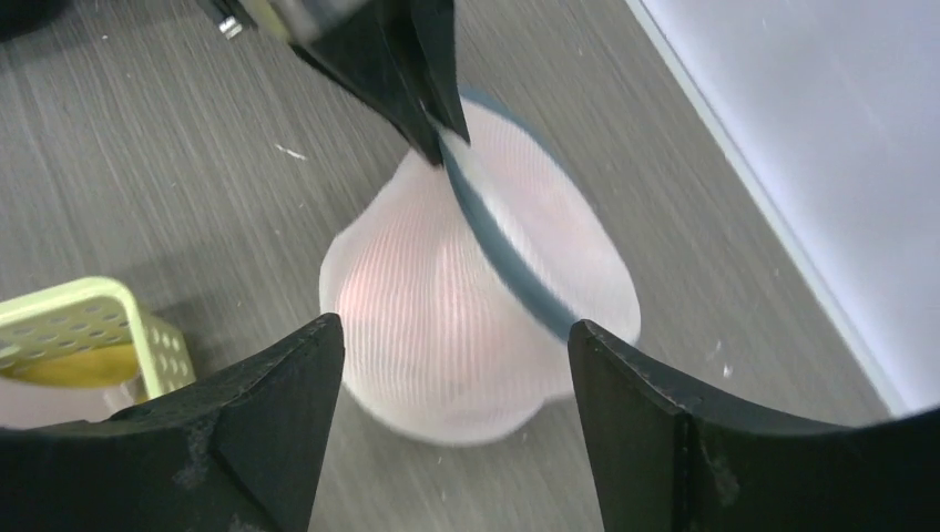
the round laundry bag @ (474, 263) forward offset from the fingertips along the gripper's axis ... 5.3 cm
the basket @ (80, 316) horizontal offset from tool tip ... left by 18.4 cm
fingertips to the basket @ (80, 316) along approach axis ... 5.1 cm
lateral move to align with the round laundry bag @ (474, 263) ... right by 0.8 cm
